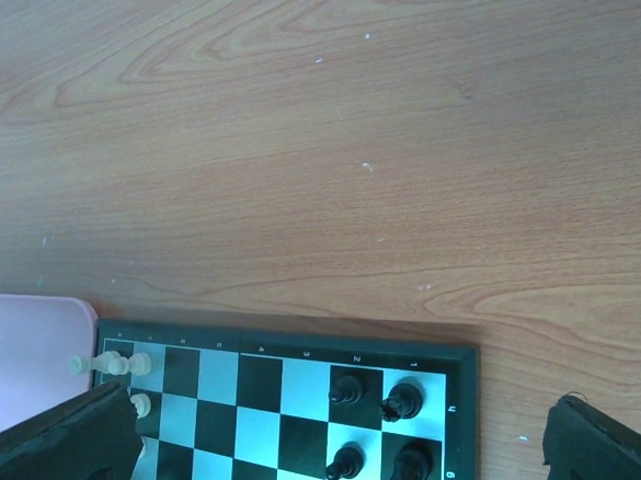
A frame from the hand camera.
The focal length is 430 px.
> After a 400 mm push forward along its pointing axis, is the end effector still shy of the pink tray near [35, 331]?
no
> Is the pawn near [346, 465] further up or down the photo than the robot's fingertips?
down
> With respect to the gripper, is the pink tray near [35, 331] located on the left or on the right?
left
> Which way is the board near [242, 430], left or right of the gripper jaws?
left
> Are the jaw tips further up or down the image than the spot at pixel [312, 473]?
up
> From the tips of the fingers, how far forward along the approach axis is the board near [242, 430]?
12.0 cm
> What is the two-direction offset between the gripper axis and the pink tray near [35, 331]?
left by 28.0 cm, then down by 15.1 cm
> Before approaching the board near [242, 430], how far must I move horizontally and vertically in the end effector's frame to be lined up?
left by 6.3 cm, then down by 13.5 cm
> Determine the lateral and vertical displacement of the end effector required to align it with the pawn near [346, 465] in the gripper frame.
right by 0.1 cm, then down by 12.1 cm
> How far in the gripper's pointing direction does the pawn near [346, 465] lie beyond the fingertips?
8.5 cm
